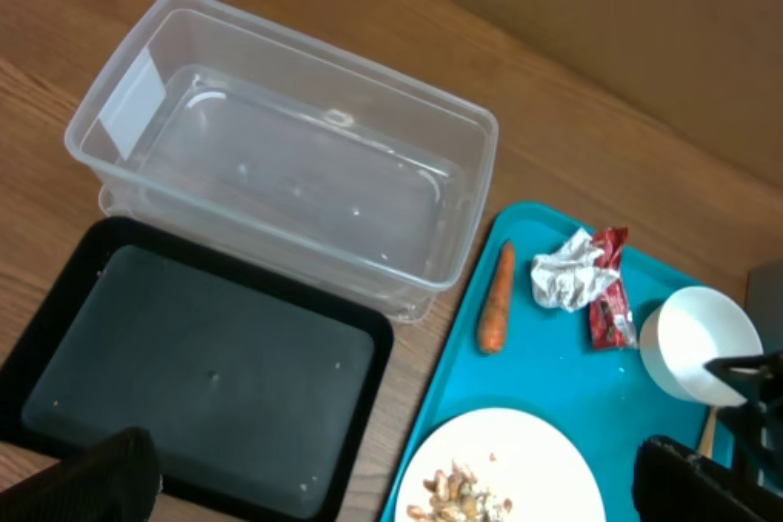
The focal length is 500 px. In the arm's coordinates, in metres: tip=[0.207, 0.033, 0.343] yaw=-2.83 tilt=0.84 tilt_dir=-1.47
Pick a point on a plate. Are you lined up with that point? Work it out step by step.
Plate: pixel (525, 461)
Where the gripper would land if it went straight down: (298, 462)
Gap right in the image ≈ 0.202 m
Gap up in the image ≈ 0.004 m
Image right, in the arm's axes = (cos(yaw), sin(yaw)) = (cos(-2.83), sin(-2.83)) = (-0.952, -0.307)
Image up, in the arm's axes = (-sin(yaw), cos(yaw)) = (0.307, -0.952)
Move = gap right · image right + gap up · image up = 0.202 · (-0.952, -0.307) + 0.004 · (0.307, -0.952) = (-0.191, -0.066) m
New position = tip + move = (0.207, 0.033) + (-0.191, -0.066) = (0.016, -0.033) m
Distance to move = √((-0.191)² + (-0.066)²) = 0.202 m
Lined up (within 0.02 m)? 0.202 ≥ 0.02, so no
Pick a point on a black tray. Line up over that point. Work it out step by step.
Black tray: pixel (183, 345)
Where the gripper would land if it went straight down: (298, 462)
Gap right in the image ≈ -0.104 m
Gap up in the image ≈ 0.091 m
Image right, in the arm's axes = (cos(yaw), sin(yaw)) = (cos(-2.83), sin(-2.83)) = (-0.952, -0.307)
Image up, in the arm's axes = (-sin(yaw), cos(yaw)) = (0.307, -0.952)
Move = gap right · image right + gap up · image up = -0.104 · (-0.952, -0.307) + 0.091 · (0.307, -0.952) = (0.127, -0.055) m
New position = tip + move = (0.207, 0.033) + (0.127, -0.055) = (0.334, -0.022) m
Distance to move = √(0.127² + (-0.055)²) = 0.138 m
Lined up before the move (within 0.02 m)? 0.138 ≥ 0.02, so no
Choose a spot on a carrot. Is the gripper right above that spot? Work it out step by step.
Carrot: pixel (497, 301)
Where the gripper would land if it went straight down: (298, 462)
Gap right in the image ≈ 0.176 m
Gap up in the image ≈ 0.149 m
Image right, in the arm's axes = (cos(yaw), sin(yaw)) = (cos(-2.83), sin(-2.83)) = (-0.952, -0.307)
Image up, in the arm's axes = (-sin(yaw), cos(yaw)) = (0.307, -0.952)
Move = gap right · image right + gap up · image up = 0.176 · (-0.952, -0.307) + 0.149 · (0.307, -0.952) = (-0.122, -0.196) m
New position = tip + move = (0.207, 0.033) + (-0.122, -0.196) = (0.085, -0.163) m
Distance to move = √((-0.122)² + (-0.196)²) = 0.231 m
Lined up (within 0.02 m)? 0.231 ≥ 0.02, so no
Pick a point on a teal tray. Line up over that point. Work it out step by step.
Teal tray: pixel (586, 390)
Where the gripper would land if it went straight down: (298, 462)
Gap right in the image ≈ 0.276 m
Gap up in the image ≈ 0.071 m
Image right, in the arm's axes = (cos(yaw), sin(yaw)) = (cos(-2.83), sin(-2.83)) = (-0.952, -0.307)
Image up, in the arm's axes = (-sin(yaw), cos(yaw)) = (0.307, -0.952)
Move = gap right · image right + gap up · image up = 0.276 · (-0.952, -0.307) + 0.071 · (0.307, -0.952) = (-0.241, -0.152) m
New position = tip + move = (0.207, 0.033) + (-0.241, -0.152) = (-0.034, -0.119) m
Distance to move = √((-0.241)² + (-0.152)²) = 0.285 m
Lined up before the move (within 0.02 m)? 0.285 ≥ 0.02, so no
